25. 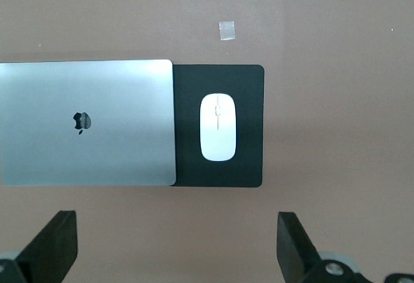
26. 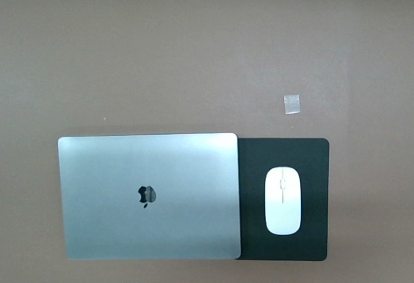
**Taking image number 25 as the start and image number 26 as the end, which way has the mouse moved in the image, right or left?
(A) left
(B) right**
B

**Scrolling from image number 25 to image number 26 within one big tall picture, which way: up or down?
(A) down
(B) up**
B

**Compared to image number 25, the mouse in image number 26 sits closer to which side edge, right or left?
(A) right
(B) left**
A

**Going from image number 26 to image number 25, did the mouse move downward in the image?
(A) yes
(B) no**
B

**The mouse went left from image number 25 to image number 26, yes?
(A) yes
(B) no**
B

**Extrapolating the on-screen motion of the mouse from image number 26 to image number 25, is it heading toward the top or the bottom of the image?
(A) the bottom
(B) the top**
B

